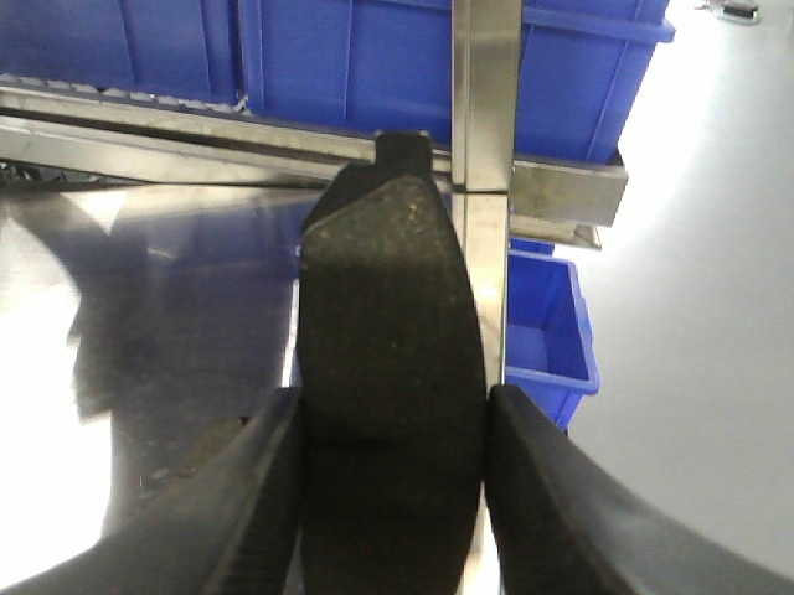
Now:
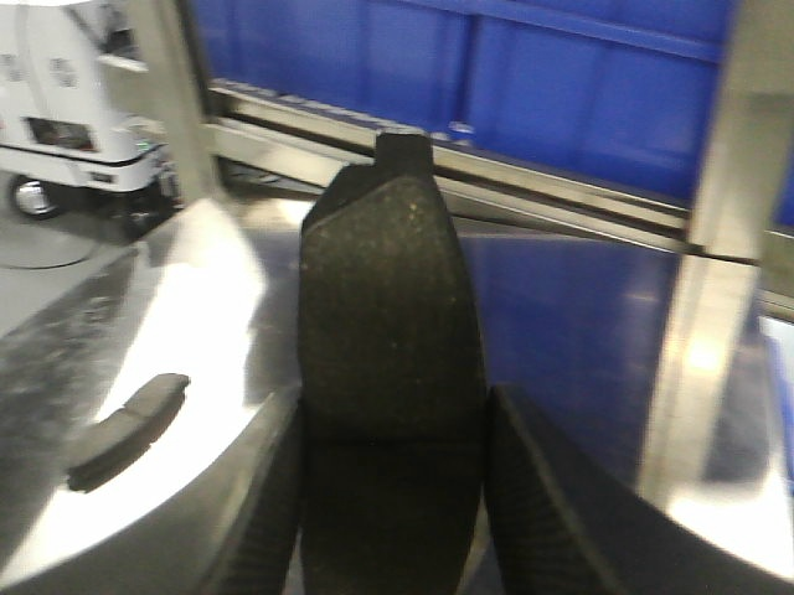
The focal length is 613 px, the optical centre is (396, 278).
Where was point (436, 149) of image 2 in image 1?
[212, 121]
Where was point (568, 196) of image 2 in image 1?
[347, 153]
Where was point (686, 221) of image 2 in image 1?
[449, 163]
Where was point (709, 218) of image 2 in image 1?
[464, 158]
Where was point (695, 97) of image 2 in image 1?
[440, 47]
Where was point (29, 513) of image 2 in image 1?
out of view
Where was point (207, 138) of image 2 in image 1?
out of view
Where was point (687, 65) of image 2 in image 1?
[427, 17]
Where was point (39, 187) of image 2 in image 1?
out of view
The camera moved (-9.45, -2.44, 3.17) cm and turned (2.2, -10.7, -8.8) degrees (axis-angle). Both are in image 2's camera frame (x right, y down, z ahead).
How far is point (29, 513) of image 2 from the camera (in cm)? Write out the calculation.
Match in image 1: out of view, so can't triangulate
Depth by eye ≈ 38.7 cm
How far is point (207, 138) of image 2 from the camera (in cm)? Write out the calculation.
Match in image 1: out of view, so can't triangulate
Depth by eye ≈ 77.6 cm
